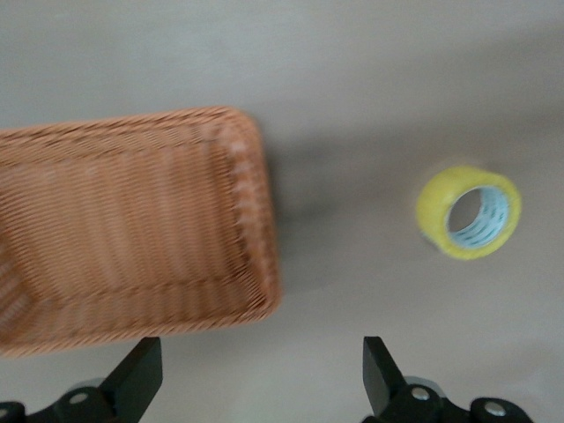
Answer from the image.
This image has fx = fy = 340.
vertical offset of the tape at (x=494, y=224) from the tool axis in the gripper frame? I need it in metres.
up 0.028 metres

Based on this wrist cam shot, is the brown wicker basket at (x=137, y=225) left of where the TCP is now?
yep

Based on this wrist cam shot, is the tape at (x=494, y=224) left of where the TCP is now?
nope

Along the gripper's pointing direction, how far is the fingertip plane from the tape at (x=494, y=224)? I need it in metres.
0.264 metres

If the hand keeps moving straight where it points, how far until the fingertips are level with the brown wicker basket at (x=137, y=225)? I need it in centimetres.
25.0 centimetres

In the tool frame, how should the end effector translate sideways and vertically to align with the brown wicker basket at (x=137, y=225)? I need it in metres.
left 0.167 metres and up 0.029 metres

